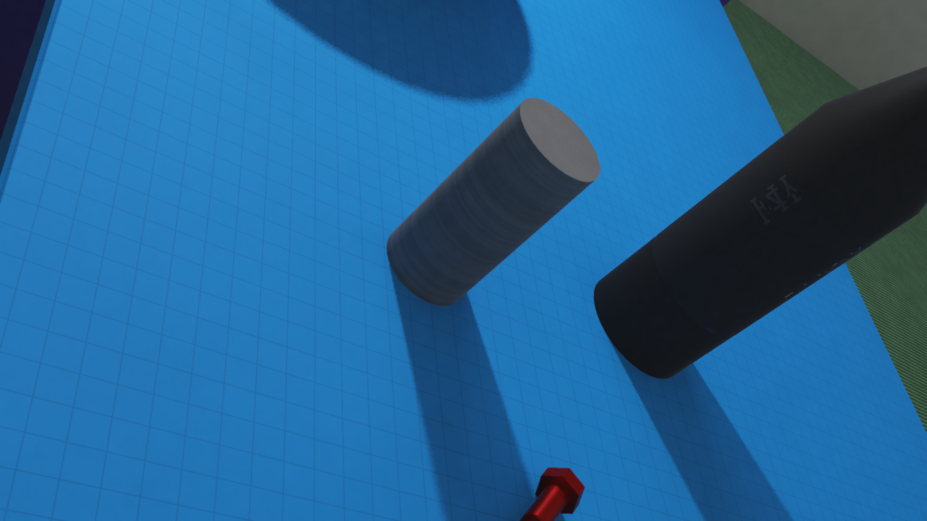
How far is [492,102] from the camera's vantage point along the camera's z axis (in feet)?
1.68

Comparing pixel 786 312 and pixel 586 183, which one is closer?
pixel 586 183

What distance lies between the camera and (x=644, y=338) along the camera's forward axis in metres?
0.44

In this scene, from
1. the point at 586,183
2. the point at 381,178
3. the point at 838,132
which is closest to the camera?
the point at 586,183

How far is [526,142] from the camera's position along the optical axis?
1.078 ft

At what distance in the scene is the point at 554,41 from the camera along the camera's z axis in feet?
2.03

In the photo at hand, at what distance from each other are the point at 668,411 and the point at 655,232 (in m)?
0.14

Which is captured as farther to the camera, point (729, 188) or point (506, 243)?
point (729, 188)

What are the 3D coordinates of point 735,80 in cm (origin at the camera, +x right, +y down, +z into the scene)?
(24.2, -16.0, 83.4)

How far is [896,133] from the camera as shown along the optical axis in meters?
0.37

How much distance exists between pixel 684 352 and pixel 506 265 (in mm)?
94

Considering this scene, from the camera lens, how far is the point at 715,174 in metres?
0.67

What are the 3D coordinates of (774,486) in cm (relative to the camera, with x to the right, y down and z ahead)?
(15.5, 11.3, 46.7)

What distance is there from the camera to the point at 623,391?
43.0cm

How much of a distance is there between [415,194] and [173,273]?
138 millimetres

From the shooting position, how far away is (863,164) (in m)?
0.37

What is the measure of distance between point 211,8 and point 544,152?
0.17 meters

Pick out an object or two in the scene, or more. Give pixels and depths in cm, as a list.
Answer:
- cylinder (492,202): 34.2 cm
